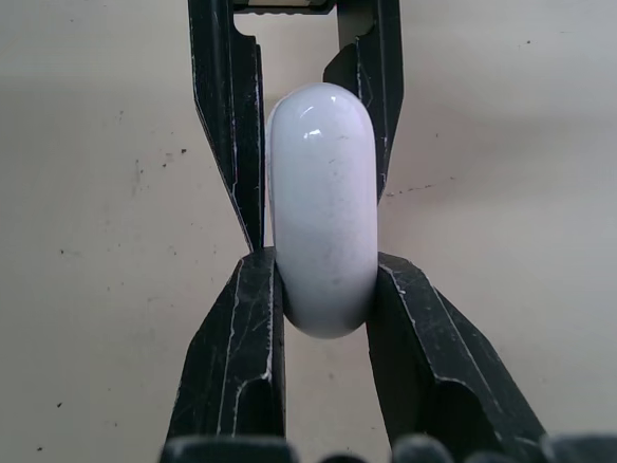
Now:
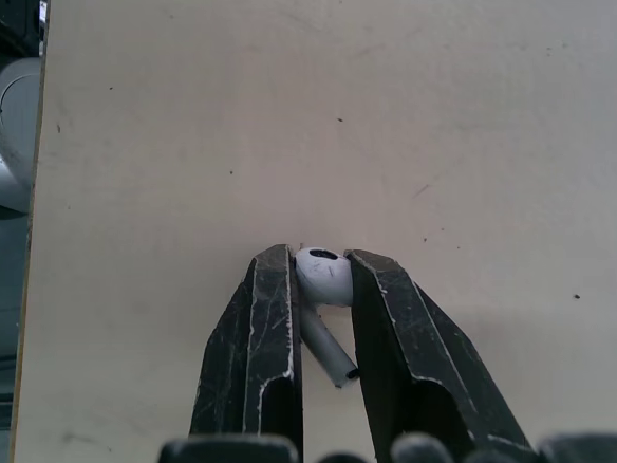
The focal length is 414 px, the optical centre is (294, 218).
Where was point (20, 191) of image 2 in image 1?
out of view
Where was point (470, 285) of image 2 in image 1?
out of view
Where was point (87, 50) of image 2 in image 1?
out of view
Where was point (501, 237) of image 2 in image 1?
out of view
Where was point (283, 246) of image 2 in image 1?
moved
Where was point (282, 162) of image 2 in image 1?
out of view
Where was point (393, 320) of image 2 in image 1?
on the gripper
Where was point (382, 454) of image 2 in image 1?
on the gripper
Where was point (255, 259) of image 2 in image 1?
on the gripper
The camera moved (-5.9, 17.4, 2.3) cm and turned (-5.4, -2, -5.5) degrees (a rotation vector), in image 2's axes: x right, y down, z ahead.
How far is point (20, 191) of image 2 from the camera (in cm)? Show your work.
Match in image 1: out of view, so can't triangulate
Depth by eye ≈ 22.3 cm
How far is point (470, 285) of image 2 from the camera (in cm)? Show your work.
Match in image 1: out of view, so can't triangulate
Depth by eye ≈ 10.0 cm
